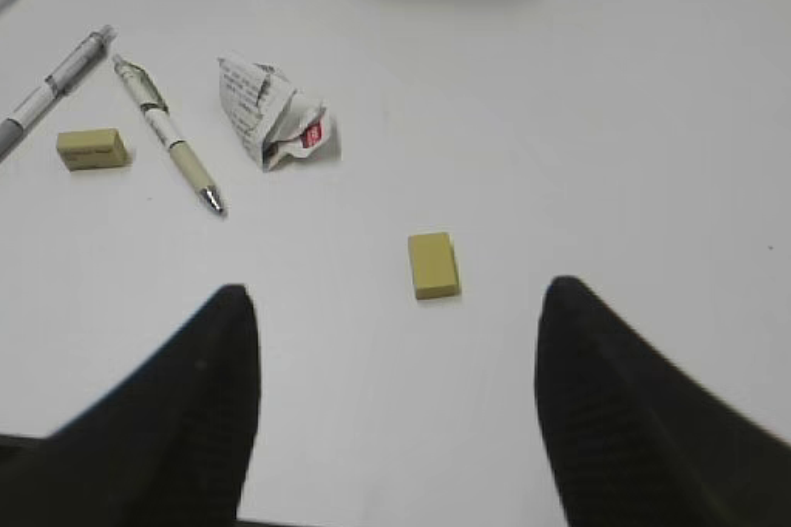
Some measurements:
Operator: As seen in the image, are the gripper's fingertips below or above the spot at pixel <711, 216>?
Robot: below
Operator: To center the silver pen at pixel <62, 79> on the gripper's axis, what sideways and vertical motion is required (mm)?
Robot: left by 200 millimetres / down by 63 millimetres
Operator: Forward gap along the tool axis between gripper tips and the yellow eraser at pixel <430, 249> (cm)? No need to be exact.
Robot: 23 centimetres
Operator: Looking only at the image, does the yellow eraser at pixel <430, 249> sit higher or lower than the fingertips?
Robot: higher
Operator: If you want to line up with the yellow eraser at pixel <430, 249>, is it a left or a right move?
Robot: right
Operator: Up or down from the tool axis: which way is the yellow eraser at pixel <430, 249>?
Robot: down
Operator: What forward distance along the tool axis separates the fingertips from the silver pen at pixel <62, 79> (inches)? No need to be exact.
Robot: 14 inches
